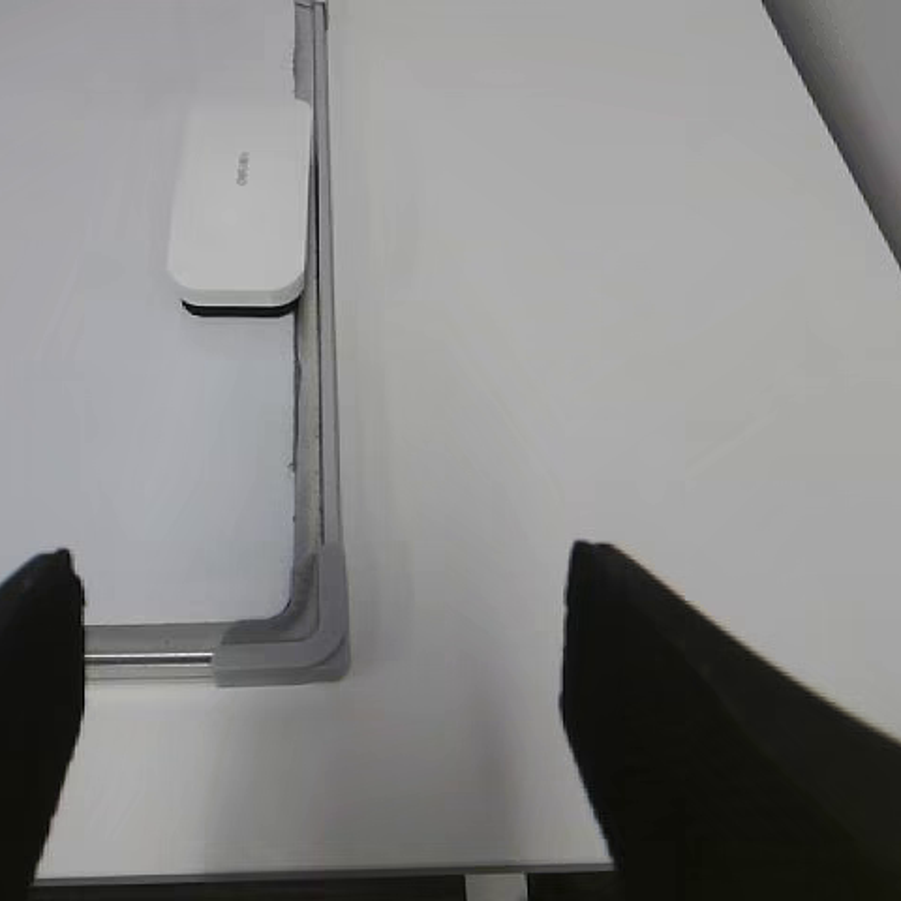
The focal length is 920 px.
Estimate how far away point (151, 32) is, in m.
0.54
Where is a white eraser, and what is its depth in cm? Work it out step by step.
Pixel: (239, 220)
Endpoints: (176, 202), (307, 209)
Size in the image = √((307 − 176)² + (209 − 202)²) = 131 px
Actual size ≈ 6.3 cm
Distance from the camera = focal length × actual size / size in the image = 920 × 6.3 / 131 = 44.2 cm
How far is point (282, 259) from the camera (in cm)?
41.7
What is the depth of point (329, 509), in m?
0.36
